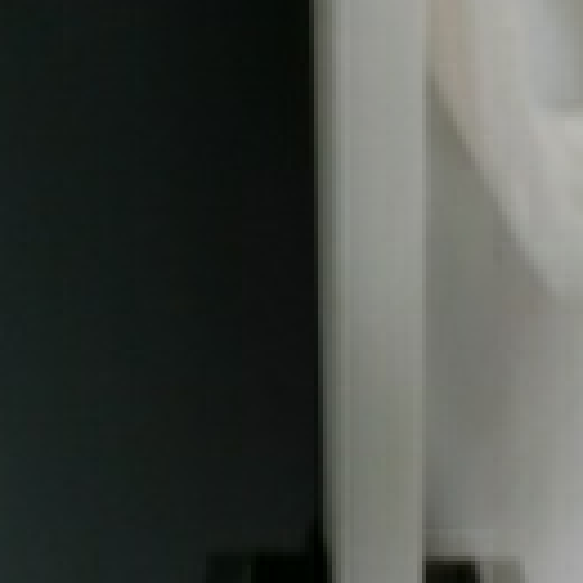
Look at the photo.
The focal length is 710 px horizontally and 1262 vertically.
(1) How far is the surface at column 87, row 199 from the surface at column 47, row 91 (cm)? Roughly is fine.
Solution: 1 cm
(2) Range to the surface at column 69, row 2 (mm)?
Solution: 107 mm
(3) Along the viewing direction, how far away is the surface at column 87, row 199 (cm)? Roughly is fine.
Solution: 11 cm
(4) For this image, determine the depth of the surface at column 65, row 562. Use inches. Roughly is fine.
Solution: 5 in
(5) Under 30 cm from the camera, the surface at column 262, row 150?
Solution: Yes
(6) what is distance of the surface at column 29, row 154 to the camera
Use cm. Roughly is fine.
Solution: 11 cm
